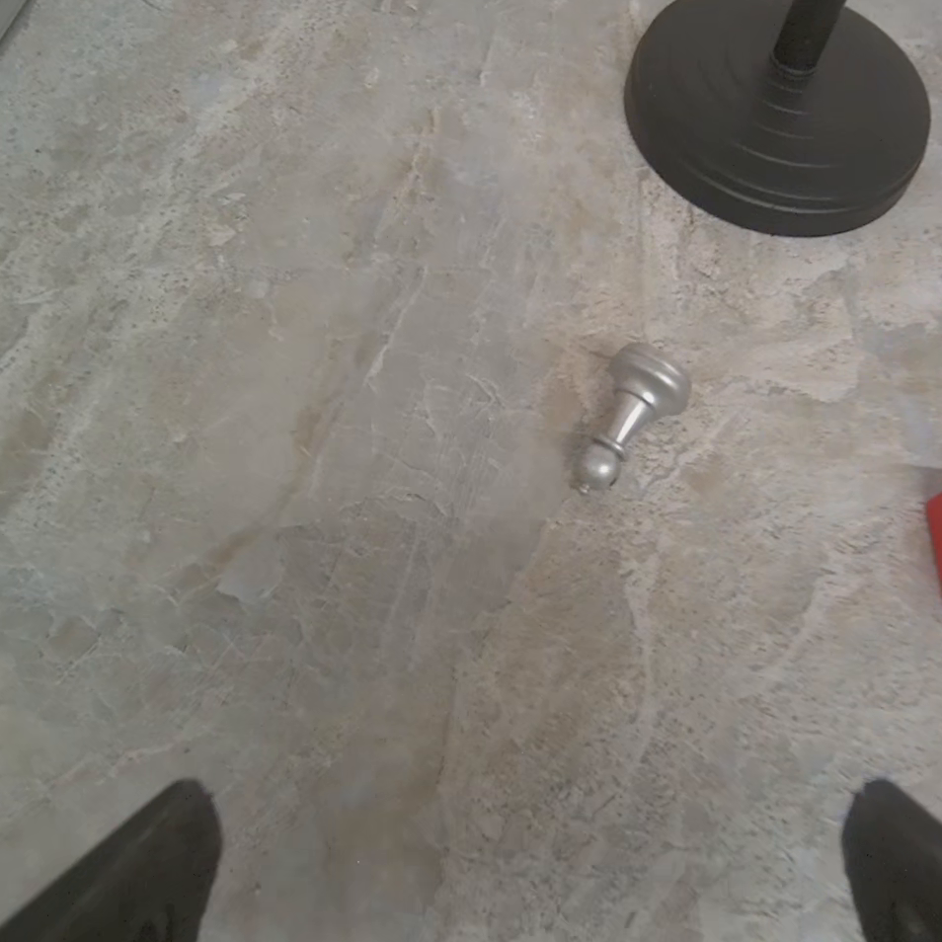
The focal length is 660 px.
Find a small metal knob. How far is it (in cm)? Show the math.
Pixel: (650, 384)
Opposite edges: (616, 480), (658, 354)
Size in pixels = √((658 − 616)² + (480 − 354)²) = 133 px
True size ≈ 3.4 cm
Depth = focal length × true size ÷ size in pixels = 660 × 3.4 ÷ 133 = 16.9 cm
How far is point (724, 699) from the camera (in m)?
0.17
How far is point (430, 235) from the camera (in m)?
0.22
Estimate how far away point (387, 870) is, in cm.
14.6
